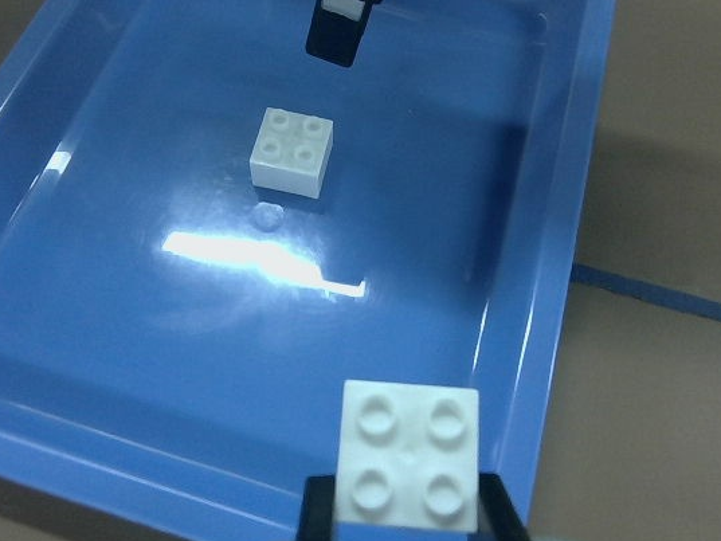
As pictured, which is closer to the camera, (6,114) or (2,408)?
(2,408)

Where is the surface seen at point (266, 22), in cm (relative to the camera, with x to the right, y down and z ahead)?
(-5.1, -13.4, 34.0)

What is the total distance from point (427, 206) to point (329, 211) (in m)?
0.047

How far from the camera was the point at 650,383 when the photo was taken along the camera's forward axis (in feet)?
0.883

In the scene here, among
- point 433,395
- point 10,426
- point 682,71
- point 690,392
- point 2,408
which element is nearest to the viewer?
point 433,395

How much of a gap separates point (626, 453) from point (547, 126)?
153 millimetres

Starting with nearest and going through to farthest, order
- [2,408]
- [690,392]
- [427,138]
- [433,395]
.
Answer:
1. [433,395]
2. [2,408]
3. [690,392]
4. [427,138]

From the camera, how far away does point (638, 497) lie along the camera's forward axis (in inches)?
9.77

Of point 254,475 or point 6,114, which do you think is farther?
point 6,114

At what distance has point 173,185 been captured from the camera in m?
0.295

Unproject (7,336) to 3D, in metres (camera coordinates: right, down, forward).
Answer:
(-0.148, 0.028, 0.260)

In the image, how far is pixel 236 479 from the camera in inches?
9.40

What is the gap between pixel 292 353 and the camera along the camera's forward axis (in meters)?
0.264

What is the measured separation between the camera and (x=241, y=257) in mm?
282

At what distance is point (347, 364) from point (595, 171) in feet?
0.526

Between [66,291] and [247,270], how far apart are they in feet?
0.256

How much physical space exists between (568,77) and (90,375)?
0.255 metres

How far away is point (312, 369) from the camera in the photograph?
0.858ft

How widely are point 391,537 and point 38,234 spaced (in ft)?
0.660

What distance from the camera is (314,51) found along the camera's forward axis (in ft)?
0.895

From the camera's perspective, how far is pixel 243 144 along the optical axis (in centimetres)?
30.7

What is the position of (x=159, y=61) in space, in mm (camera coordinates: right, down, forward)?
(-104, -108, 325)

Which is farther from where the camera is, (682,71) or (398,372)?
(682,71)
